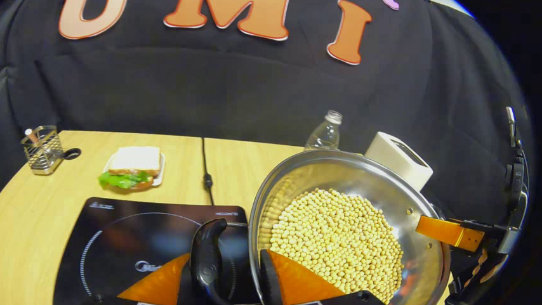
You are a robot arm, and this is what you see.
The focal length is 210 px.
**The black induction cooktop @ (119, 248) — depth, in centimetres? Number only.**
17.7

**What is the distance between the camera and the steel pot @ (395, 198), in centimetres? Number only.**
24.9

**When you look at this picture and think about how far things are from the camera, which would you say is nearer, the plate @ (158, 180) or the spot at (323, 186)?**
spot at (323, 186)

**Which is nearest the camera out of the spot at (333, 208) and the spot at (262, 82)?**
spot at (333, 208)

